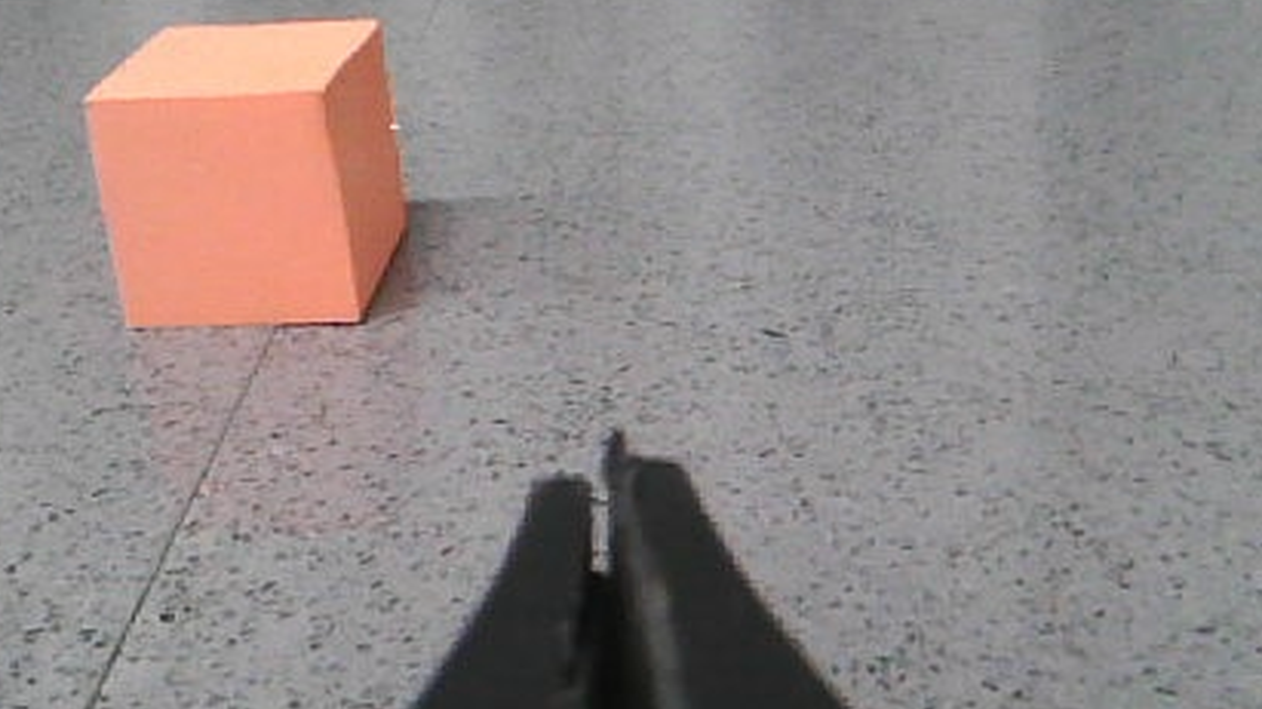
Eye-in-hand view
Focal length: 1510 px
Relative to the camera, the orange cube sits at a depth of 369 mm.
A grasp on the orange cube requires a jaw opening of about 81 mm.
